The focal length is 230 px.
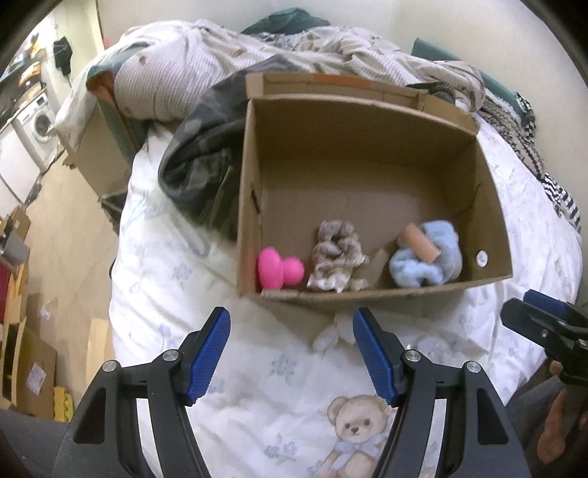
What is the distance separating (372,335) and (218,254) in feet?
0.679

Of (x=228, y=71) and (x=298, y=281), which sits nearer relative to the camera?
(x=298, y=281)

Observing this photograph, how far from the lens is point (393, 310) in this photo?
227mm

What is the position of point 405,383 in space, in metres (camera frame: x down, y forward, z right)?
(0.047, 0.062, 0.040)

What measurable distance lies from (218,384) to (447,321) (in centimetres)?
27.1

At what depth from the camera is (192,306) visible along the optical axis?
22.1 centimetres

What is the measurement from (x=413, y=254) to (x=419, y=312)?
7.0 centimetres

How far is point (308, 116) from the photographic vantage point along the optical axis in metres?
0.208

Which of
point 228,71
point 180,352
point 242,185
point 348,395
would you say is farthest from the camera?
point 228,71

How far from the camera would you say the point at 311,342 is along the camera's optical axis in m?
0.212

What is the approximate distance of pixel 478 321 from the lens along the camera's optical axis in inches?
8.69

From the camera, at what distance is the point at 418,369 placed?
0.064 m

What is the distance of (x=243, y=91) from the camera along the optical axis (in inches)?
12.45

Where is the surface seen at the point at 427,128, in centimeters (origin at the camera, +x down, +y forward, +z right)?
(-14.3, 20.3, 16.0)

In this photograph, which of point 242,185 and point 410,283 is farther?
point 410,283

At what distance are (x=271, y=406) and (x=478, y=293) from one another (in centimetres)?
31.0

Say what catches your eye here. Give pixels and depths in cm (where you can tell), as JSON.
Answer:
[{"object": "teddy bear", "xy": [355, 423], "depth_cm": 16.8}, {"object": "white bear-print sheet", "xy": [257, 371], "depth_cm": 19.4}, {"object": "open brown cardboard box", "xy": [493, 205]}, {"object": "crumpled dark camouflage garment", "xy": [198, 172], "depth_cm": 25.7}]

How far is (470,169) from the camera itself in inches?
8.51
